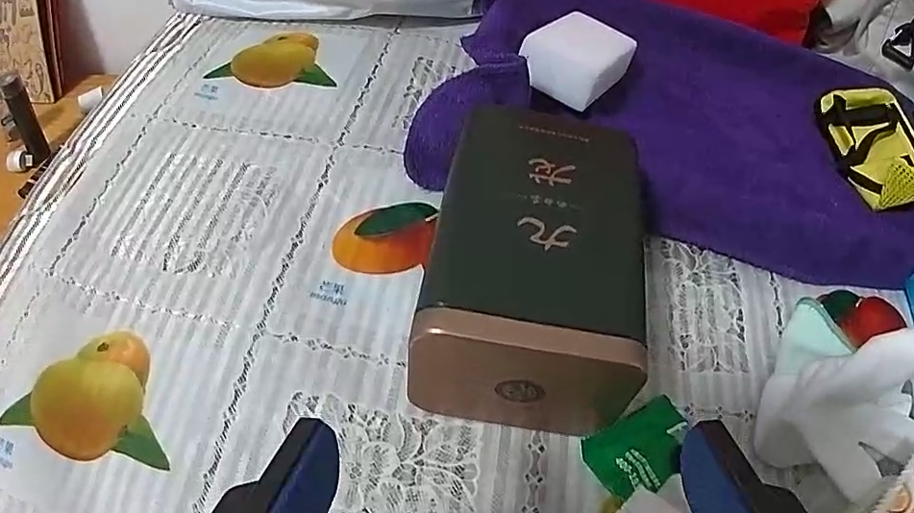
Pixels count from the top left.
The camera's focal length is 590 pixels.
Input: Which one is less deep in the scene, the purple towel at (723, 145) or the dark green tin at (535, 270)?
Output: The dark green tin is nearer the lens.
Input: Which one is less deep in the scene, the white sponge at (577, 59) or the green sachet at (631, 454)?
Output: The green sachet is nearer the lens.
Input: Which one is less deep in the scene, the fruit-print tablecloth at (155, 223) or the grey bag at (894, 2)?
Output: The fruit-print tablecloth is nearer the lens.
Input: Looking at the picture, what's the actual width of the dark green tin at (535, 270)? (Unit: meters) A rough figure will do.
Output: Approximately 0.08 m.
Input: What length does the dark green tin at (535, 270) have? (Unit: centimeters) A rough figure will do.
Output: Maybe 13 cm.
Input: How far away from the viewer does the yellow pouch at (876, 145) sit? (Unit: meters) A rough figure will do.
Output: It's 0.37 m away.
